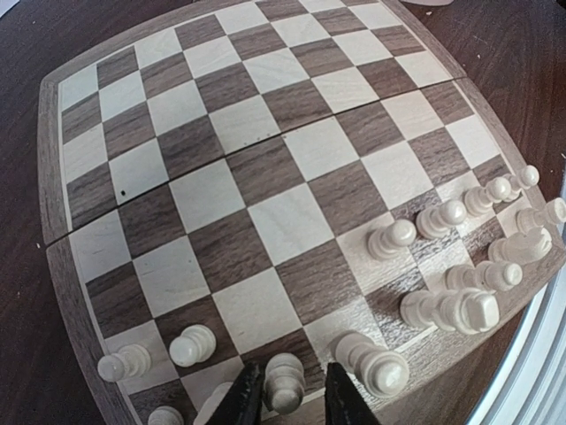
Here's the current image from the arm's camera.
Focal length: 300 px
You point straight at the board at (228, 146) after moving 3.3 centimeters left and 6.1 centimeters up.
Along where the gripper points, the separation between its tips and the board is 8.4 centimeters.
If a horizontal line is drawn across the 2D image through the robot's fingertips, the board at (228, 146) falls above it.
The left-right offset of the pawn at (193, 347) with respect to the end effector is 3.6 centimeters left.
